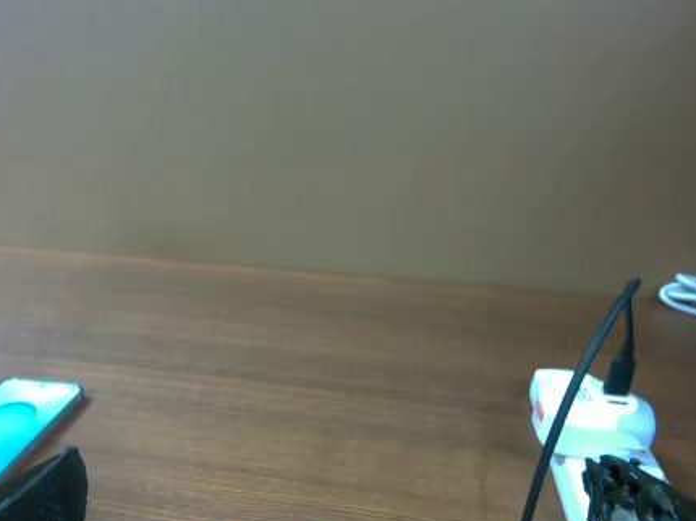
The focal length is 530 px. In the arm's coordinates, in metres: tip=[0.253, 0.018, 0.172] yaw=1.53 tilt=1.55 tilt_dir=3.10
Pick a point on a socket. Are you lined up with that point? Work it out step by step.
Socket: pixel (596, 437)
Where the gripper would land if lowered straight down: below the image
Offset right in the image ≈ 0.164 m
Offset up in the image ≈ 0.181 m
Image right, in the arm's axes = (cos(yaw), sin(yaw)) = (cos(1.53), sin(1.53)) = (0.041, 0.999)
Image up, in the arm's axes = (-sin(yaw), cos(yaw)) = (-0.999, 0.041)
Move = offset right × image right + offset up × image up = 0.164 × (0.041, 0.999) + 0.181 × (-0.999, 0.041) = (-0.174, 0.171) m
New position = tip + move = (0.253, 0.018) + (-0.174, 0.171) = (0.079, 0.189) m
Length of the move = √((-0.174)² + 0.171²) = 0.244 m
Lined up (within 0.02 m)? 0.244 ≥ 0.02, so no
